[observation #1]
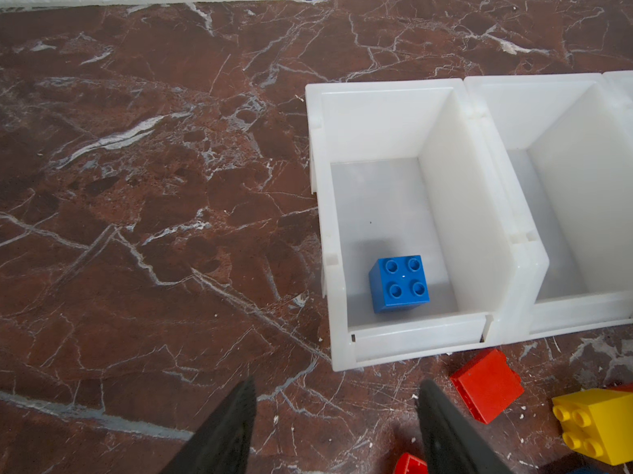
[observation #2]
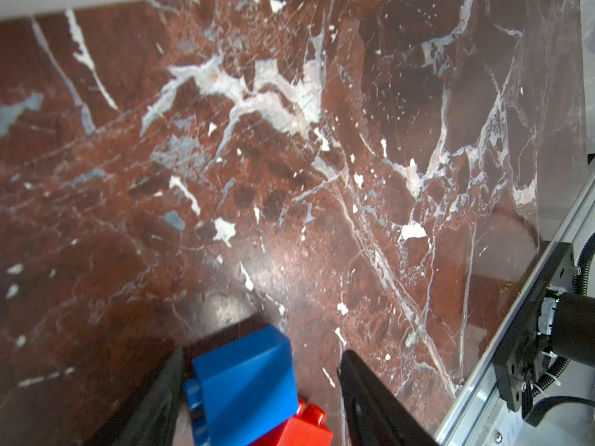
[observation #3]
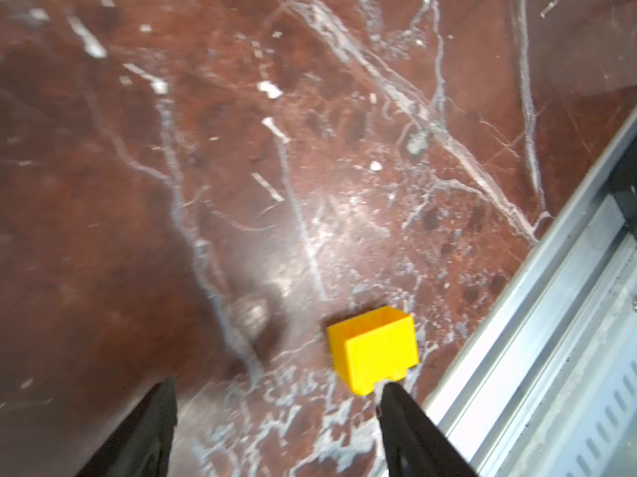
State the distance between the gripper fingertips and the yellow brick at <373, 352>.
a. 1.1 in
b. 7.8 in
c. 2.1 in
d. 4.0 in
c. 2.1 in
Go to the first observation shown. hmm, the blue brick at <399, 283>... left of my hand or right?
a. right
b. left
a. right
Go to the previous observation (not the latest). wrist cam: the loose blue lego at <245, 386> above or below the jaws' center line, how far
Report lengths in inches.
down 0.3 in
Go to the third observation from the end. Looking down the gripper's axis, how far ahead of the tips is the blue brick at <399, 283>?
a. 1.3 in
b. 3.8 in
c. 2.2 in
b. 3.8 in
